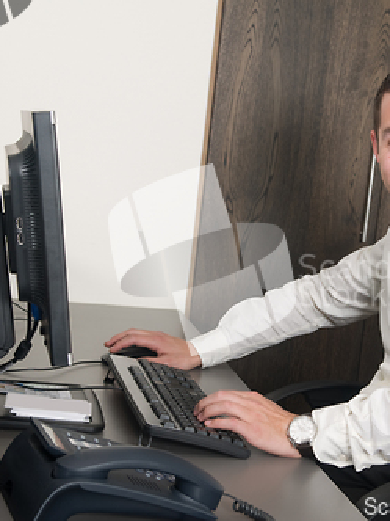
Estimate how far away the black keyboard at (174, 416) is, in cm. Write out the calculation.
Edge pixels: (105, 358), (249, 457)
Actual size ≈ 28.9 cm
Size in pixels = √((249 − 105)² + (457 − 358)²) = 175 px
Focal length ≈ 710 px
Depth = focal length × actual size ÷ size in pixels = 710 × 28.9 ÷ 175 = 117.3 cm
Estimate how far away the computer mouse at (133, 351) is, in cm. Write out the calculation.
Edge pixels: (110, 352), (157, 355)
Actual size ≈ 10.3 cm
Size in pixels = √((157 − 110)² + (355 − 352)²) = 47 px
Depth = focal length × actual size ÷ size in pixels = 710 × 10.3 ÷ 47 = 155.6 cm
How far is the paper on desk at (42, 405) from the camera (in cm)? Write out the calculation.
Edge pixels: (4, 403), (92, 412)
Actual size ≈ 13.6 cm
Size in pixels = √((92 − 4)² + (412 − 403)²) = 88 px
Depth = focal length × actual size ÷ size in pixels = 710 × 13.6 ÷ 88 = 109.7 cm
